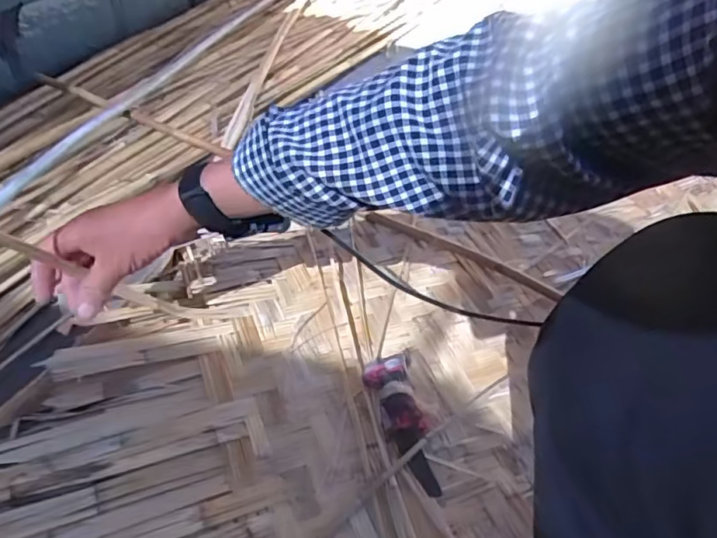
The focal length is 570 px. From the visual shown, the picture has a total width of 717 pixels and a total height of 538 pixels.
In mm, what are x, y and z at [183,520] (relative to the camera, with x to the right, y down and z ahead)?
(-149, 214, 484)

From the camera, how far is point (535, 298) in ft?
2.46

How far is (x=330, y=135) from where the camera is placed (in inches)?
15.34

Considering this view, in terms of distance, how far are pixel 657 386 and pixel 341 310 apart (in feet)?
1.61

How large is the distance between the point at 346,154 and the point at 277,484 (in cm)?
31.4

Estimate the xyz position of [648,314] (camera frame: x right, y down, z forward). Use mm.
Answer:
(113, 18, 223)

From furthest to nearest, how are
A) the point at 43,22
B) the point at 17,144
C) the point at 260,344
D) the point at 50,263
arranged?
1. the point at 43,22
2. the point at 17,144
3. the point at 260,344
4. the point at 50,263

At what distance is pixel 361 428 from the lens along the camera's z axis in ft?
1.89

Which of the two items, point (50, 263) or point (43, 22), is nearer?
point (50, 263)

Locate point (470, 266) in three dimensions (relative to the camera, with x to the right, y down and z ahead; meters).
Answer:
(0.155, -0.003, 0.786)

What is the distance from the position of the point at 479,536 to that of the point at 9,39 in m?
1.03

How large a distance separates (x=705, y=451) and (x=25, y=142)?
90.9cm

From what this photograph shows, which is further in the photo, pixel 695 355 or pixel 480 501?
pixel 480 501

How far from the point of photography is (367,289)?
714 mm

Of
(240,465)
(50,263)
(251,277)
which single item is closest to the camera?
(50,263)

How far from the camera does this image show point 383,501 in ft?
1.69

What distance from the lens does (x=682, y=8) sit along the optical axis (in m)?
0.23

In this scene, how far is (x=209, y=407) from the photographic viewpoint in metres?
0.57

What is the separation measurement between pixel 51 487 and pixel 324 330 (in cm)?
30.4

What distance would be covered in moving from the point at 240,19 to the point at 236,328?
0.94 m

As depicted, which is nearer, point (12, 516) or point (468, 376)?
point (12, 516)

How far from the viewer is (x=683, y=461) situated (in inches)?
8.39

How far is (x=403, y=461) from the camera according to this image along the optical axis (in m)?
0.54
